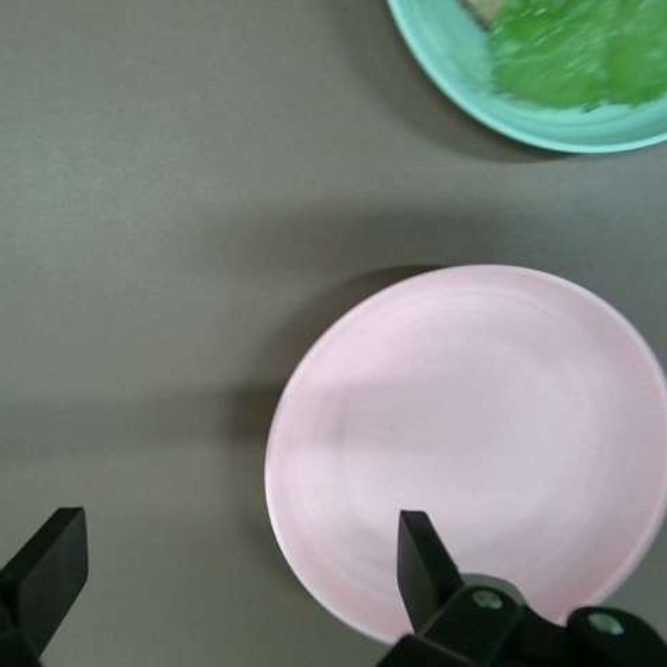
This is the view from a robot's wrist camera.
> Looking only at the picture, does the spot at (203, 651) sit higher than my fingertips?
no
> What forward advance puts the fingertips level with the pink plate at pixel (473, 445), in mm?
118 millimeters
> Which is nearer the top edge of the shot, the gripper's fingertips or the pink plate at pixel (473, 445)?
the pink plate at pixel (473, 445)
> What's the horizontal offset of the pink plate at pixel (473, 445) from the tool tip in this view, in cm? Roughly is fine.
right: 11 centimeters
